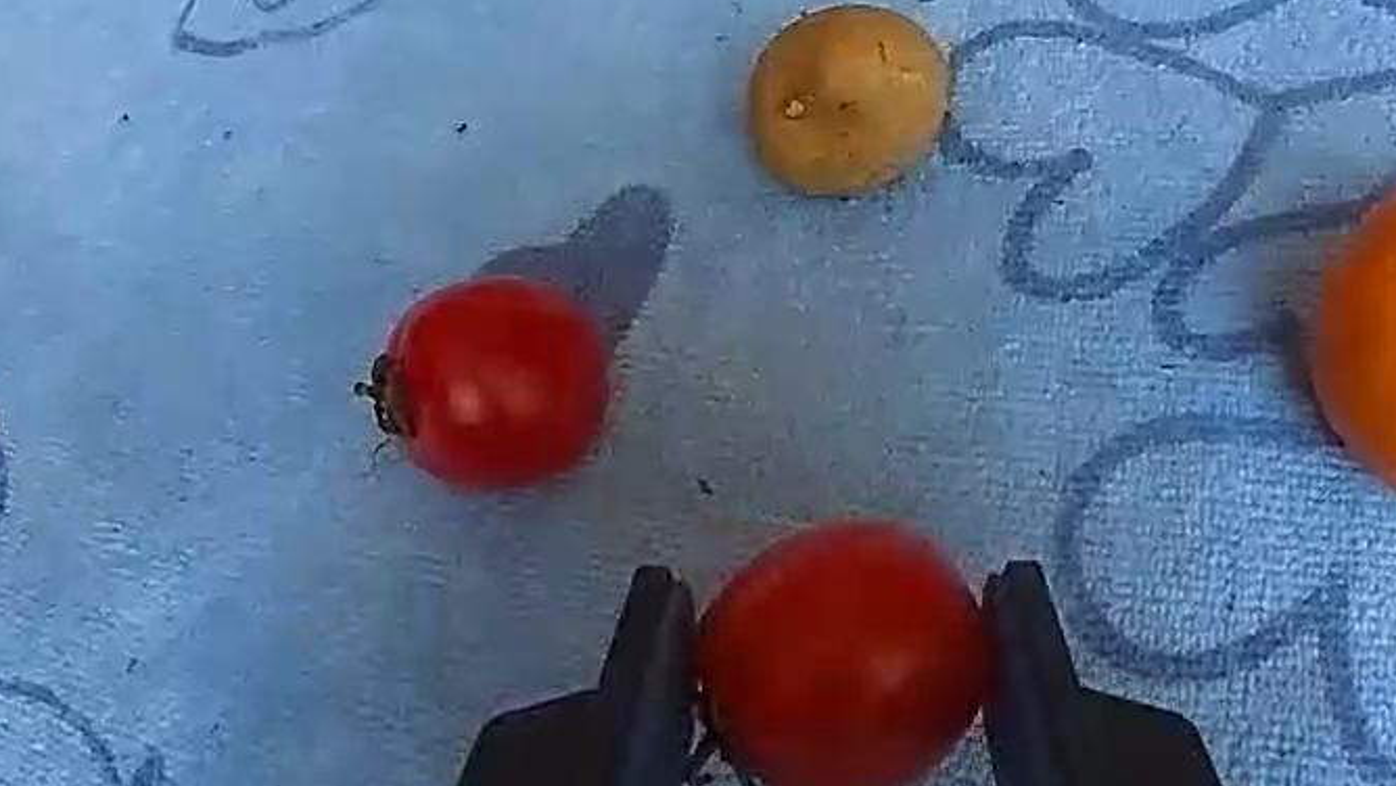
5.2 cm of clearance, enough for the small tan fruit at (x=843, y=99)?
yes
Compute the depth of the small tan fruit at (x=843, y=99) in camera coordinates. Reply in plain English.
Relative to the camera, the small tan fruit at (x=843, y=99) sits at a depth of 17.3 cm.
